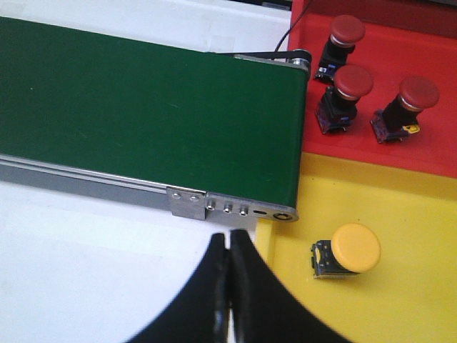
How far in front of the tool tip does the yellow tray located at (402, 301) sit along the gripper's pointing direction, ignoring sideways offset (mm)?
165
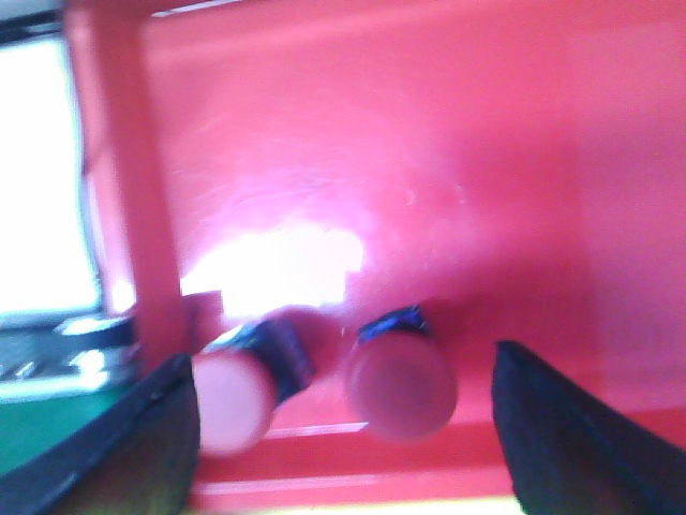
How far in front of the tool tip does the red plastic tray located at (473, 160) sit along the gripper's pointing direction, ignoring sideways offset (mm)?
147
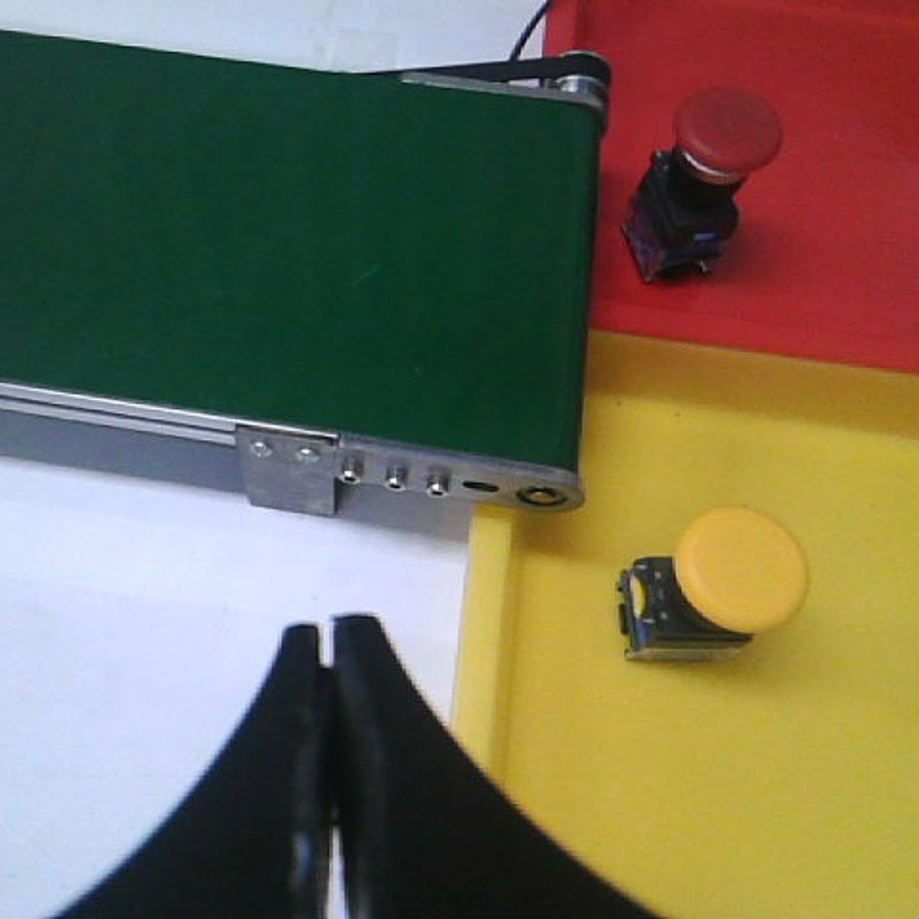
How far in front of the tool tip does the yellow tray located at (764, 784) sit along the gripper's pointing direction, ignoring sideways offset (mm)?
165
